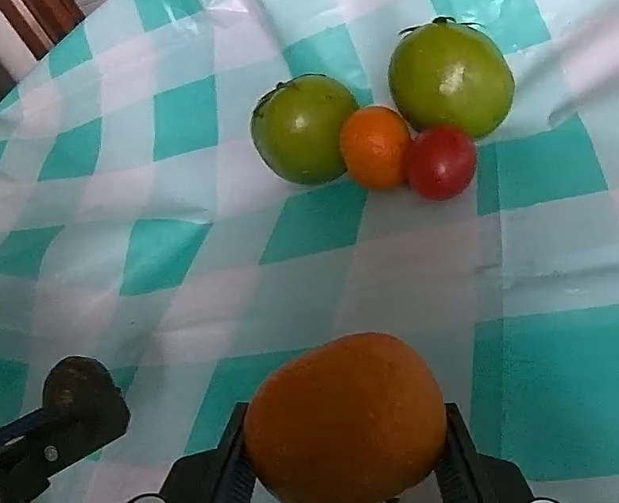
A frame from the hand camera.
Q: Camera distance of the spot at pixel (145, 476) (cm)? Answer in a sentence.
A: Looking through the camera, the spot at pixel (145, 476) is about 18.1 cm away.
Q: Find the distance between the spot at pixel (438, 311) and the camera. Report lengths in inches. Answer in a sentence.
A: In this image, the depth of the spot at pixel (438, 311) is roughly 6.6 in.
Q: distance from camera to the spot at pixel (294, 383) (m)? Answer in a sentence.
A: Looking through the camera, the spot at pixel (294, 383) is about 0.100 m away.
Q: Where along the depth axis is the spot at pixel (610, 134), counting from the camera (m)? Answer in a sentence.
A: The depth of the spot at pixel (610, 134) is 0.181 m.
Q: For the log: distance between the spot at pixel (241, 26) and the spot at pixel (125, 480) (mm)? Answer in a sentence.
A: Between the spot at pixel (241, 26) and the spot at pixel (125, 480), the distance is 295 mm.
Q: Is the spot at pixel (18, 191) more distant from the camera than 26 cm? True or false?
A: true
